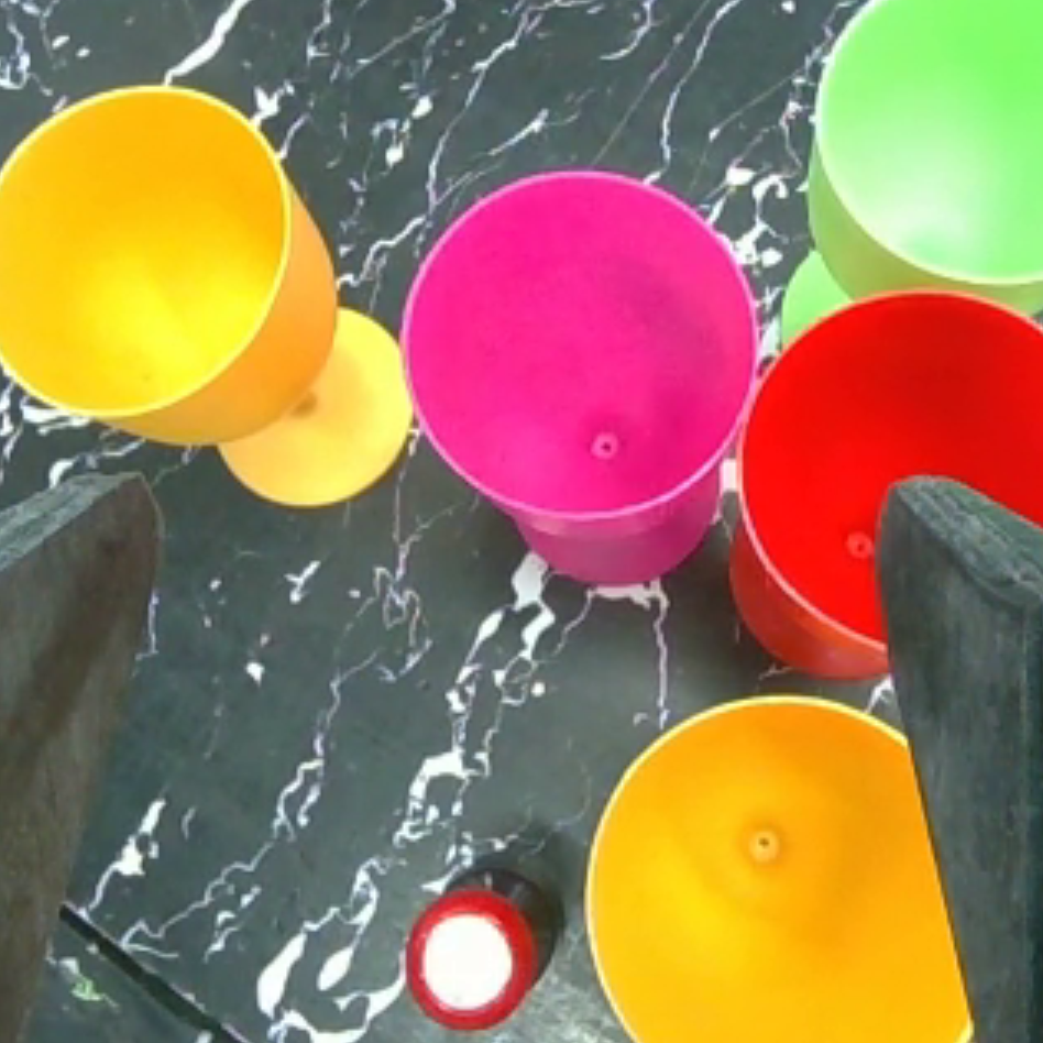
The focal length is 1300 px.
<question>Which direction, right or left, would a robot push the small red-rimmed cap at (x=473, y=962) to get it to the yellow bowl at (x=764, y=906)?</question>
<answer>Right.</answer>
<question>Is the small red-rimmed cap at (x=473, y=962) too wide for fingers limited to a 2 cm opening? (yes/no)</question>
<answer>Yes.</answer>
